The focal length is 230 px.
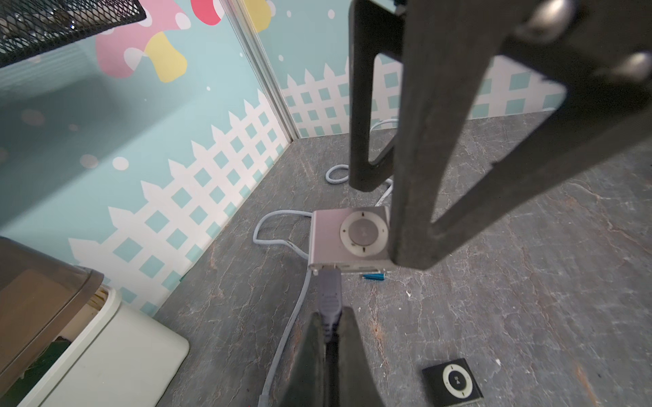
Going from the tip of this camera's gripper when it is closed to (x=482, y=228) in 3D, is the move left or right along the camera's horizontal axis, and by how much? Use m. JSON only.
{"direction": "right", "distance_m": 0.045}

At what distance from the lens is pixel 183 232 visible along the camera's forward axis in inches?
18.65

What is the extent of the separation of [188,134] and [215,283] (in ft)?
0.965

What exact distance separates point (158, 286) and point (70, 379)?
24.7 centimetres

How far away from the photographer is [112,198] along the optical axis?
0.377 meters

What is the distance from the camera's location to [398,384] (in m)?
0.221

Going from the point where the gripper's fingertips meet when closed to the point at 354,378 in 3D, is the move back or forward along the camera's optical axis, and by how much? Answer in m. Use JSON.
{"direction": "back", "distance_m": 0.032}

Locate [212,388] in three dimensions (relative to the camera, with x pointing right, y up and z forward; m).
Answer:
(-0.142, -0.217, 0.275)

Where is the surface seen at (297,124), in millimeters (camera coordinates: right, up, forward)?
(-102, 218, 726)

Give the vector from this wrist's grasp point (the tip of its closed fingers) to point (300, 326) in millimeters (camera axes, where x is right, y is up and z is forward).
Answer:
(-38, -105, 197)

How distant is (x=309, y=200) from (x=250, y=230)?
0.132 metres

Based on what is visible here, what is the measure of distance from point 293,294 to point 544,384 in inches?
10.61

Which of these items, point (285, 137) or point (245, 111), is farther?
point (285, 137)

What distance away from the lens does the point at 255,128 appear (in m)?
0.634

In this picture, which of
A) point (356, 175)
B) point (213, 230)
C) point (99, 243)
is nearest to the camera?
point (356, 175)

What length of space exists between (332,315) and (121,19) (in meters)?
0.370

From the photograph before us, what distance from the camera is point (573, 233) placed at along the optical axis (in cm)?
26.1

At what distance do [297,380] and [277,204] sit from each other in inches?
17.55

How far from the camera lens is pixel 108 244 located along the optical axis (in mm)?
373

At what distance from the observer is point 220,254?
1.450ft

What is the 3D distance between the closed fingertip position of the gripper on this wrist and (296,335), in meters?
0.225

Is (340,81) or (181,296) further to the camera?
(340,81)

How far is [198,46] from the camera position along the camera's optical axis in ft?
1.604

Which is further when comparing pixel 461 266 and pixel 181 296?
pixel 181 296

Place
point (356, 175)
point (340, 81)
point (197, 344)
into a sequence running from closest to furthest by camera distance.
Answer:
point (356, 175) → point (197, 344) → point (340, 81)

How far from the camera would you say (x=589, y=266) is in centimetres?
23.5

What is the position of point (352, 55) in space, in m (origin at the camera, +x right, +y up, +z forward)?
(0.010, 0.057, 0.099)
